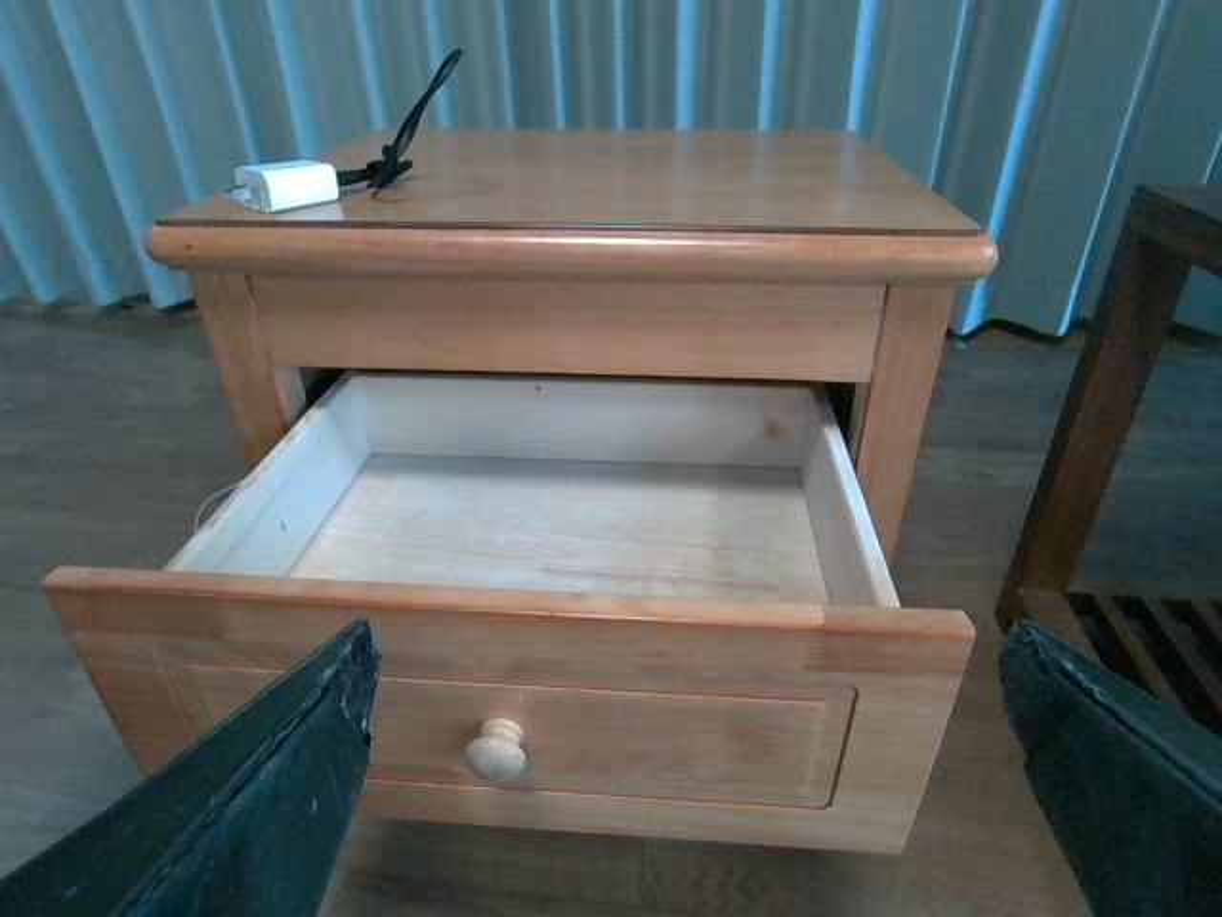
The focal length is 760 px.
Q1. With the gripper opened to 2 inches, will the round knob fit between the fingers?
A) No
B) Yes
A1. B

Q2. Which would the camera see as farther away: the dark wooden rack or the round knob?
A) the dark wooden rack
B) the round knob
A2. A

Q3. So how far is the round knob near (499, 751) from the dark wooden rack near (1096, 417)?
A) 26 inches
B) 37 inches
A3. A

